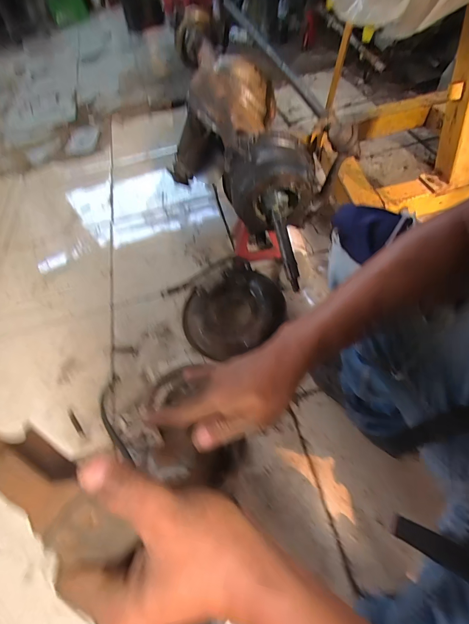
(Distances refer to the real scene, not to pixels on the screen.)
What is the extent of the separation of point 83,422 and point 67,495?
2.146 feet

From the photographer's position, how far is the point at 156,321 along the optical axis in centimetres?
88.7

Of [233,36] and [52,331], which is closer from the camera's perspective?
[52,331]

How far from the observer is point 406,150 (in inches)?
47.32

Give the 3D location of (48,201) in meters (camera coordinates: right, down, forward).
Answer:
(-0.767, -0.457, 1.300)

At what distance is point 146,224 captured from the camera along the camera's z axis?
112.0cm

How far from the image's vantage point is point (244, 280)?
86.0cm

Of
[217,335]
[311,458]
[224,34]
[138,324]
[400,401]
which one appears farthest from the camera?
[224,34]

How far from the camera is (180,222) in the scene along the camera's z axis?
44.14 inches

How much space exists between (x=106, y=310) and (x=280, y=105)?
1.249 meters

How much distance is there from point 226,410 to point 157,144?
1.807 metres

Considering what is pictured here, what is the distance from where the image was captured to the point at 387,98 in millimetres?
1406

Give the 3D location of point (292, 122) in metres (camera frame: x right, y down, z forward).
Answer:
(0.264, -0.867, 1.434)

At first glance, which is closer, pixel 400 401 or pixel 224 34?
pixel 400 401

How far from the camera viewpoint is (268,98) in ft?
2.764

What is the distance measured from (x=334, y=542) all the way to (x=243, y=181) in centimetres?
67.8

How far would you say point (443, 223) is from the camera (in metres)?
0.293

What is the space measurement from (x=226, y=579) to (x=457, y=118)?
37.41 inches

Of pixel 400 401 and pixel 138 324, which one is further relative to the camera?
pixel 138 324

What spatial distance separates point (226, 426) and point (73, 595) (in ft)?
0.487

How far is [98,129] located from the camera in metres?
1.523

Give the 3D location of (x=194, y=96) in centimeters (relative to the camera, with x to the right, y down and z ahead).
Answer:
(-10.1, -53.7, 78.2)

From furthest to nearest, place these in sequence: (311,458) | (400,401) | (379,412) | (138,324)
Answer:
(138,324) → (311,458) → (379,412) → (400,401)
